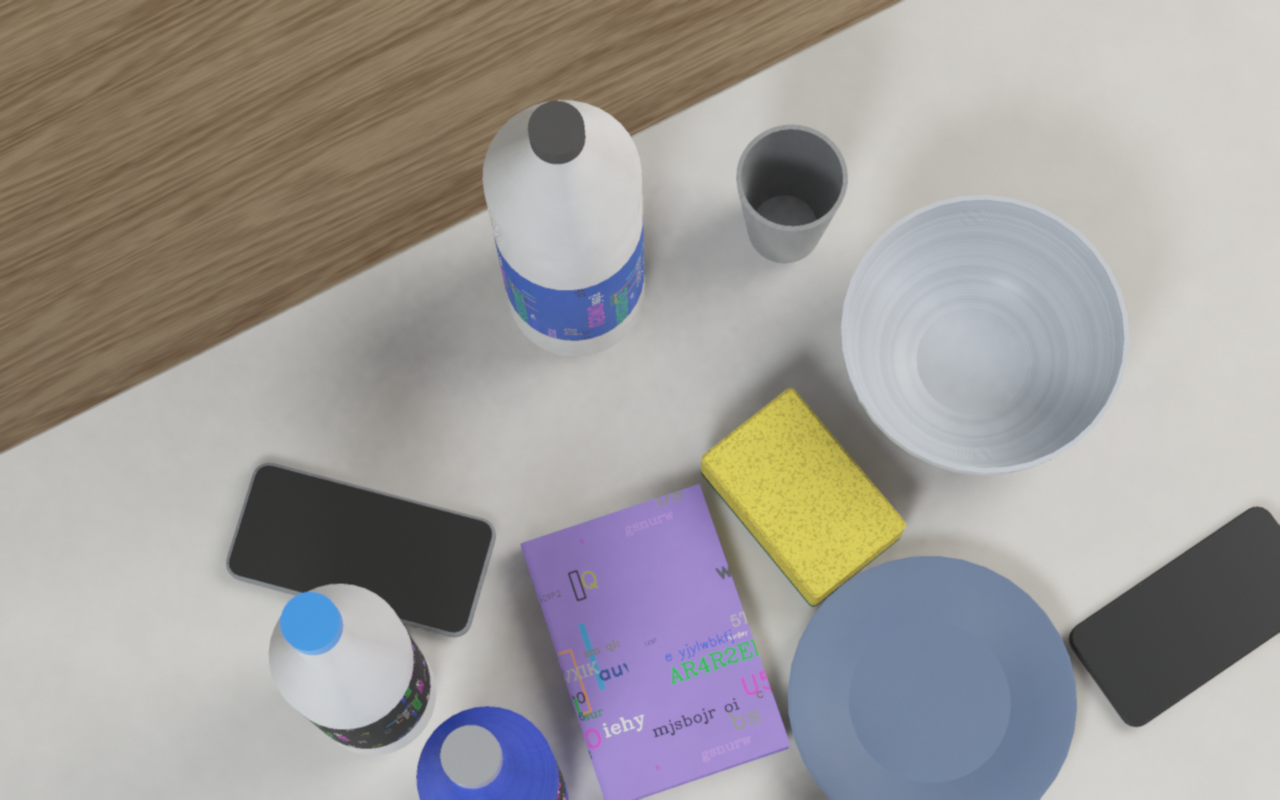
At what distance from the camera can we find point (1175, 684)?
62.17 inches

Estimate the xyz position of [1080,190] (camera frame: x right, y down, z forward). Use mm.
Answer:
(284, -135, 1662)

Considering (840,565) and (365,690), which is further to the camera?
(840,565)

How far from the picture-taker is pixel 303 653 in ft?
4.295

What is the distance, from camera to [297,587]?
159.8 cm

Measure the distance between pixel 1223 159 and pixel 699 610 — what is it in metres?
0.452

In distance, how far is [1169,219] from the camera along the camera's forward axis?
165.7 centimetres

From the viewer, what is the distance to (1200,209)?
1658 mm

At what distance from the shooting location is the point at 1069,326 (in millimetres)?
1620

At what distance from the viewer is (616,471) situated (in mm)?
1622

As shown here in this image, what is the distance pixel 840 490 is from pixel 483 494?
8.87 inches

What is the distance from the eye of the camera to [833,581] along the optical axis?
5.132ft

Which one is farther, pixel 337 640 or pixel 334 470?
pixel 334 470

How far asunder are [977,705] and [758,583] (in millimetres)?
154

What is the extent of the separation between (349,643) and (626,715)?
10.80 inches

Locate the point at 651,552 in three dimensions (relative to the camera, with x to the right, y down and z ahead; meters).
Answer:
(0.007, 0.094, 1.591)

